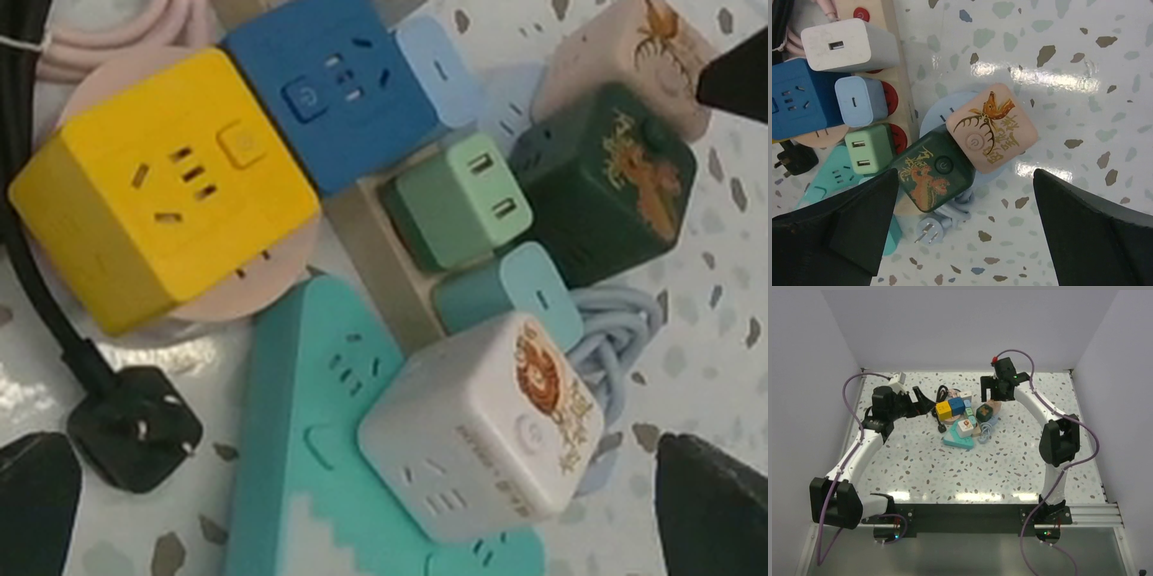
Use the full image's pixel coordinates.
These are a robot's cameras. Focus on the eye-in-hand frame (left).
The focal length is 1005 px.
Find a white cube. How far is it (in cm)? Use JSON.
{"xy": [479, 410], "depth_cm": 31.5}
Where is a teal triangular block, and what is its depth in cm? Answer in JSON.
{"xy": [311, 525], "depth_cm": 32.8}
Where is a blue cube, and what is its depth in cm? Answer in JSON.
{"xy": [333, 102], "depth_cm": 31.7}
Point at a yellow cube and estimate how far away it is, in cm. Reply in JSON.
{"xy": [158, 192], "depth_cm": 27.7}
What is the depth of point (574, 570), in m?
0.447
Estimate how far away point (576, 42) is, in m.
0.444
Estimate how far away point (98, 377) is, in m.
0.324
